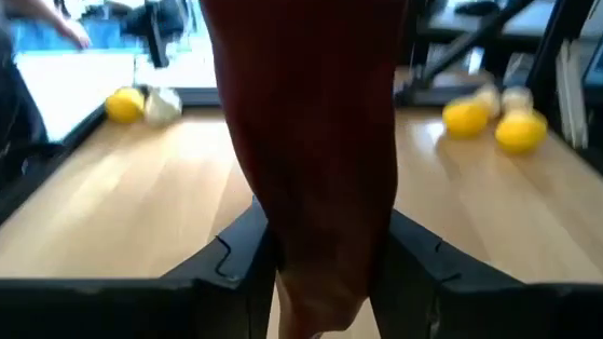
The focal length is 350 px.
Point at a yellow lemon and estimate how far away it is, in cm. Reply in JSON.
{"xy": [125, 105], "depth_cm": 56.3}
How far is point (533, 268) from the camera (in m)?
0.324
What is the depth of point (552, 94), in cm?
52.6
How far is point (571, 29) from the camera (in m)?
0.498
